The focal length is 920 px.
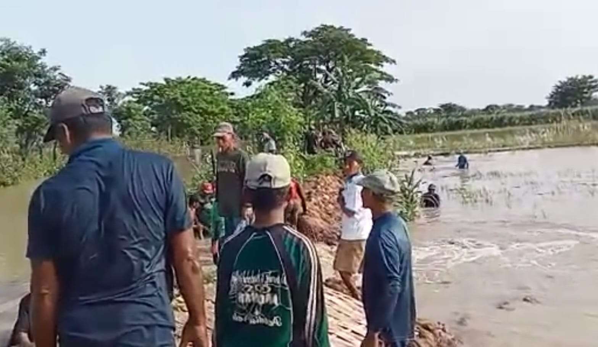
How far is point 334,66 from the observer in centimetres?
3359

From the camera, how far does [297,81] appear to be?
2836cm

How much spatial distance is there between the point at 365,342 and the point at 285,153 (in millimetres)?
13401

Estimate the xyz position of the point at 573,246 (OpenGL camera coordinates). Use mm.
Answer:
(4456, -1185, -14992)

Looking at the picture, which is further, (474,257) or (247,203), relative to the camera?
(474,257)

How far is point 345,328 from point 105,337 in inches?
160

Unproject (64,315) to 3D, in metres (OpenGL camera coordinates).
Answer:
(-0.81, -0.49, -3.19)

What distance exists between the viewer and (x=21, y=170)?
34.7 m

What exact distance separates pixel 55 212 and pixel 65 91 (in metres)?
0.49

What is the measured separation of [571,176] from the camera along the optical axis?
28828 mm

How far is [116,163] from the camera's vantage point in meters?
3.25

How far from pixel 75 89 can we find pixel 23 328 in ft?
14.9

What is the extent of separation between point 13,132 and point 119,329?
3603cm

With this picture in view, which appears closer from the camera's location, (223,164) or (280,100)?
(223,164)

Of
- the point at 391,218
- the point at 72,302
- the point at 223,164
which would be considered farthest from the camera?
the point at 223,164

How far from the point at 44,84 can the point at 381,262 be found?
1705 inches

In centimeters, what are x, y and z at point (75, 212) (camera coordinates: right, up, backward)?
(-76, -13, -314)

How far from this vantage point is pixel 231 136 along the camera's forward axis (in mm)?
8031

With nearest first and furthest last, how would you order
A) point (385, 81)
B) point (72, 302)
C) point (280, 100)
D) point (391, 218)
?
point (72, 302)
point (391, 218)
point (280, 100)
point (385, 81)

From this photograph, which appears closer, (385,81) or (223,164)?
(223,164)

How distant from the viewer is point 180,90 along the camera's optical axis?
1747 inches

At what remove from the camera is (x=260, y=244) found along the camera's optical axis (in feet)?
10.7

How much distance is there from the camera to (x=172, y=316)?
336 cm
